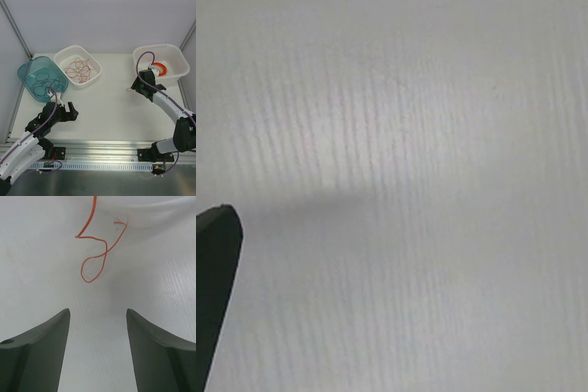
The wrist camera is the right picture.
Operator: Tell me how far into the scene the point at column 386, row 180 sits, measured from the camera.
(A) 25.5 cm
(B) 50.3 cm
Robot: A
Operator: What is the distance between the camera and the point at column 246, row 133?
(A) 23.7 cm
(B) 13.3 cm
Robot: A
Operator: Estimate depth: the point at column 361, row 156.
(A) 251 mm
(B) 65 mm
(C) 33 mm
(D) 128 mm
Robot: A
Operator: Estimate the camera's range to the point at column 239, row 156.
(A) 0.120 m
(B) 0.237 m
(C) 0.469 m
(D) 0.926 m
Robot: B
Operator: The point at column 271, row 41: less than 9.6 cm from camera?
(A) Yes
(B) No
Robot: B
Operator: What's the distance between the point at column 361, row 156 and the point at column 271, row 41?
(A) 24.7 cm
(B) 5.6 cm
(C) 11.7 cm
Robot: B
